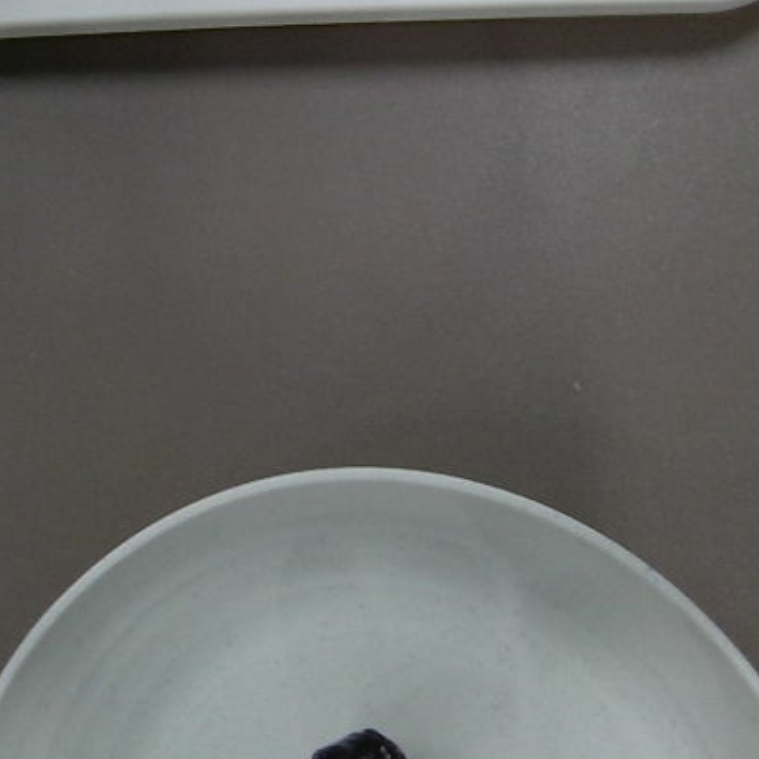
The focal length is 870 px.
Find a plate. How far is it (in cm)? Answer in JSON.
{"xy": [218, 650], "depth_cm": 22.0}
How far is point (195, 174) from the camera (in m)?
0.250
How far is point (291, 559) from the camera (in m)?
0.217
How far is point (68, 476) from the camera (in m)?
0.240
